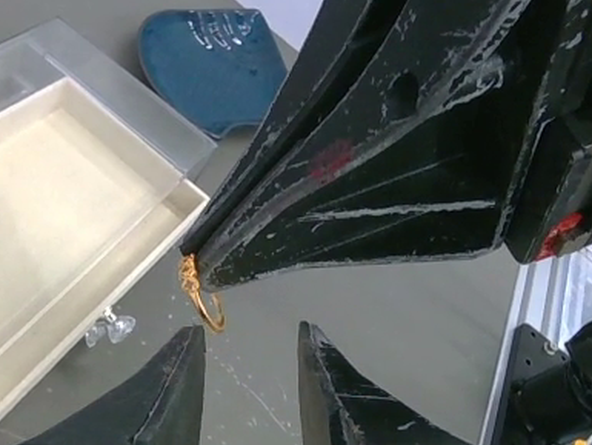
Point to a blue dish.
column 206, row 62
